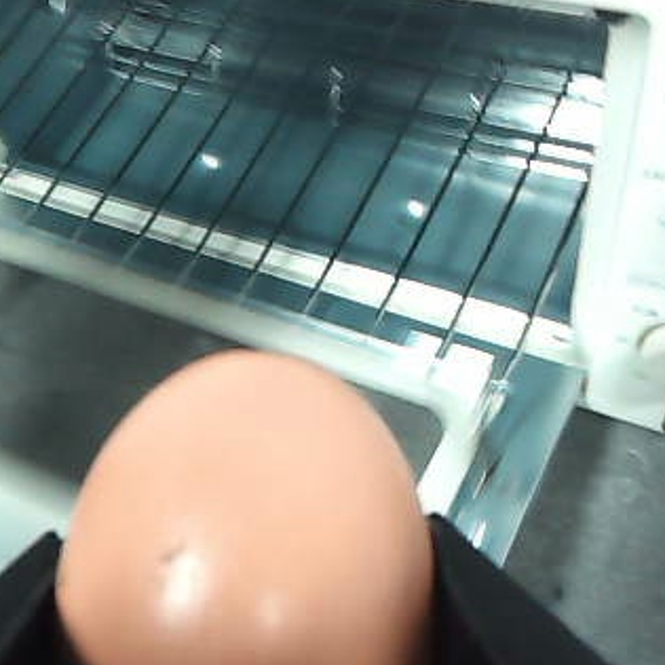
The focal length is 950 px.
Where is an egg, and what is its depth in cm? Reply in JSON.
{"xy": [248, 562], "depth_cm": 8.9}
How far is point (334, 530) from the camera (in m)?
0.092
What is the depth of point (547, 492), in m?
0.346
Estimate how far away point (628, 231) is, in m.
0.250
